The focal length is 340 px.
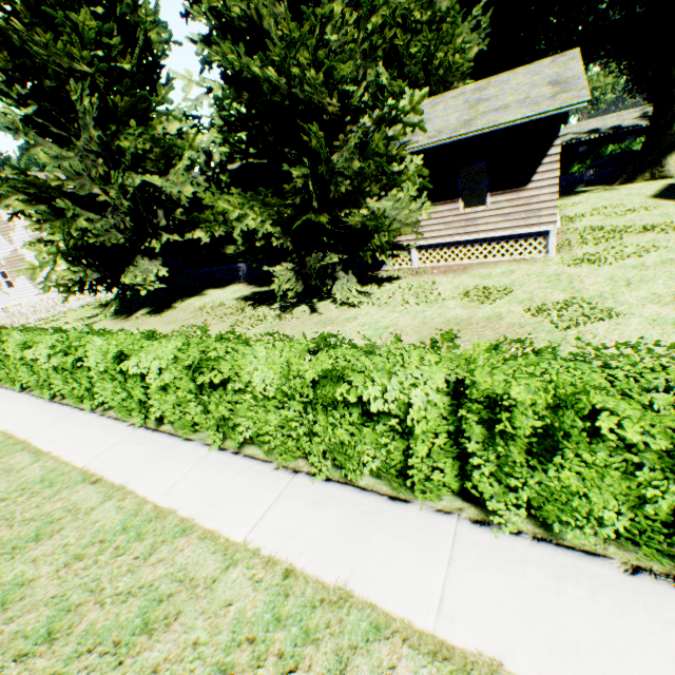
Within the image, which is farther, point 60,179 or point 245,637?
point 60,179

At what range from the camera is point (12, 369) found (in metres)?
9.62

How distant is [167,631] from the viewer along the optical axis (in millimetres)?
3246

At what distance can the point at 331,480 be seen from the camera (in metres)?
4.55

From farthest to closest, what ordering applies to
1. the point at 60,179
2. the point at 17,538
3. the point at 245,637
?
1. the point at 60,179
2. the point at 17,538
3. the point at 245,637

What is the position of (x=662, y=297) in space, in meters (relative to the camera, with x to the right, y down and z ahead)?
(7.28, -0.88, 7.55)

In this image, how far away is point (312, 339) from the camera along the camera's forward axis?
16.1 feet

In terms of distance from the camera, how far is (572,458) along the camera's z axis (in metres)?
2.90

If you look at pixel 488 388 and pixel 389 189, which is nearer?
pixel 488 388

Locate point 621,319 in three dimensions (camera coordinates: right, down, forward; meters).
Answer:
(5.95, -0.39, 7.07)

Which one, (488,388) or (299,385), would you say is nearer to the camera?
(488,388)

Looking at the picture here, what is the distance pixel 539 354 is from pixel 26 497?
25.7 ft

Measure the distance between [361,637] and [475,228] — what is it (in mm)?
13034

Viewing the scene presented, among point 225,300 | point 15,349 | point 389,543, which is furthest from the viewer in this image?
point 225,300

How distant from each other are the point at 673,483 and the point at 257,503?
13.9 feet

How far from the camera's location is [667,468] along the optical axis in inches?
103

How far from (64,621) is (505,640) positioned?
14.2 ft

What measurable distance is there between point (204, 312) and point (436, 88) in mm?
15424

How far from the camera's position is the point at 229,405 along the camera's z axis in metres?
5.05

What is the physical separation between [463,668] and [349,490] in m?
2.01

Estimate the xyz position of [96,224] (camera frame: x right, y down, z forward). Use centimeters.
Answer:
(-998, -470, 1398)

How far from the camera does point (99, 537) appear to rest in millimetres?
4465

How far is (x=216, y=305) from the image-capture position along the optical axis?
51.7ft
